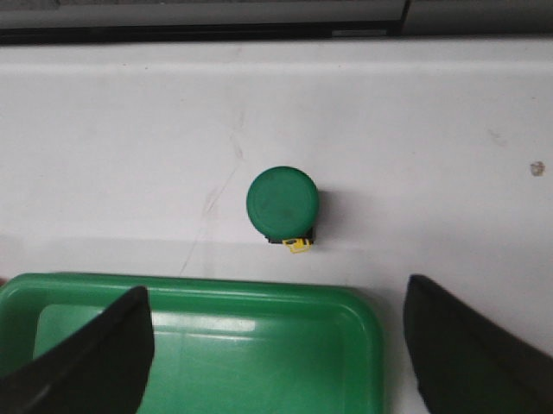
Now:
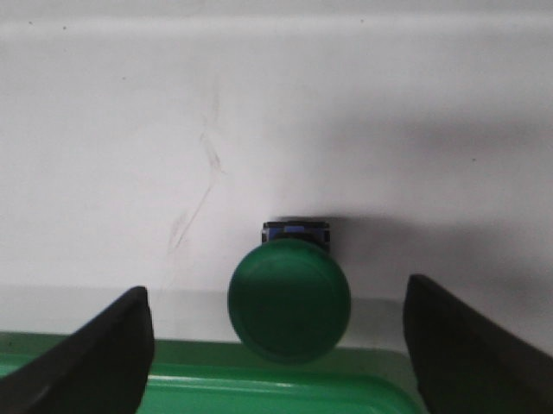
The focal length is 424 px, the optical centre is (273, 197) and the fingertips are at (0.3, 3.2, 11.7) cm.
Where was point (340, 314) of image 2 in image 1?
[313, 208]
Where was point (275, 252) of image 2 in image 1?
[274, 172]
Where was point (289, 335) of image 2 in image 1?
[282, 219]
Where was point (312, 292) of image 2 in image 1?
[296, 193]
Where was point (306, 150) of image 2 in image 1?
[301, 145]
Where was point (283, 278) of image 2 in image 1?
[278, 186]
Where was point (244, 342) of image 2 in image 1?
[255, 224]
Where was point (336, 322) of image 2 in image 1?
[310, 208]
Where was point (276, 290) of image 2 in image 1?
[275, 193]
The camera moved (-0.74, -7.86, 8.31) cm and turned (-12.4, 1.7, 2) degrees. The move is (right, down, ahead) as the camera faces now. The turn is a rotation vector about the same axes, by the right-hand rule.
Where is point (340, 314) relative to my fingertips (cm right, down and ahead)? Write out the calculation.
Match in image 1: (313, 208)
Lens distortion: small
With the camera's turn undone = (313, 208) rotated by (12.4, -1.7, -2) degrees = (300, 114)
Parallax in y = 114 − 314 = -200 px
Pixels from centre = 114 − 197 = -83 px
Depth = (focal length × move down − pixels from centre × move ahead) / parallax = (424 × (-7.86) − (-83) × 8.31) / (-200) = (-3332.64 − (-689.73)) / (-200) = -2642.91 / (-200) = 13.2 cm
Right of the camera = (x − centre x) × depth / focal length = (340 − 273) × 13.2 / 424 = 2.1 cm
Down from the camera = (y − centre y) × depth / focal length = (314 − 197) × 13.2 / 424 = 3.6 cm
Offset = (right, down, depth) − fingertips = (2.1, 3.6, 13.2) − (0.3, 3.2, 11.7) = (1.8, 0.4, 1.5) cm
Would closing now pinch that exact spot? maybe
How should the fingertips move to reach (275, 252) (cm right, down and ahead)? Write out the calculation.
Match in image 1: (274, 172)
Lens distortion: small
With the camera's turn undone = (274, 172) rotated by (12.4, -1.7, -2) degrees = (259, 77)
Parallax in y = 77 − 252 = -175 px
Pixels from centre = 77 − 197 = -120 px
Depth = (focal length × move down − pixels from centre × move ahead) / parallax = (424 × (-7.86) − (-120) × 8.31) / (-175) = (-3332.64 − (-997.2)) / (-175) = -2335.44 / (-175) = 13.3 cm
Right of the camera = (x − centre x) × depth / focal length = (275 − 273) × 13.3 / 424 = 0.1 cm
Down from the camera = (y − centre y) × depth / focal length = (252 − 197) × 13.3 / 424 = 1.7 cm
Offset = (right, down, depth) − fingertips = (0.1, 1.7, 13.3) − (0.3, 3.2, 11.7) = (-0.2, -1.5, 1.6) cm
Would closing now pinch that exact spot? no
